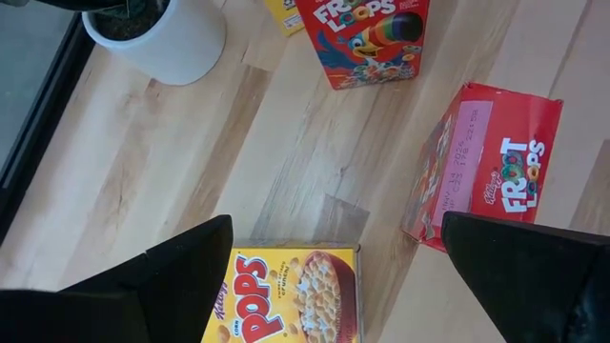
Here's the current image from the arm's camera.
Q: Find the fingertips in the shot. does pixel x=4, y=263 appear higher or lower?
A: Pixel x=4, y=263 is lower in the shot.
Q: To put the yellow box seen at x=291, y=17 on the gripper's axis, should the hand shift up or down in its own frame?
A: To aim directly at the yellow box seen at x=291, y=17, the end effector must shift, in its own frame, up.
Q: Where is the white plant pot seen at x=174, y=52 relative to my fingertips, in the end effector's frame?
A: Go 12.7 cm to the left, 6.3 cm up and 19.1 cm forward.
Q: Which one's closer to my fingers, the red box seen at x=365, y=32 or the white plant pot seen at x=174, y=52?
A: Looks like the red box.
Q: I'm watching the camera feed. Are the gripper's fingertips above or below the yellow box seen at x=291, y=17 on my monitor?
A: The gripper's fingertips appear below the yellow box seen at x=291, y=17 in the frame.
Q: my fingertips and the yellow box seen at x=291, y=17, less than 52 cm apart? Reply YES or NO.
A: YES
